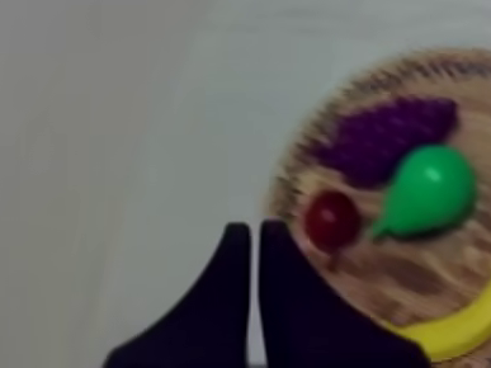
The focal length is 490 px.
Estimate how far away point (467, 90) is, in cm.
43.2
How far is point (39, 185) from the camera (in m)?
0.546
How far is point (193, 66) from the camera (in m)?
0.672
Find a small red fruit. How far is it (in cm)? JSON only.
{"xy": [333, 217], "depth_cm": 41.9}
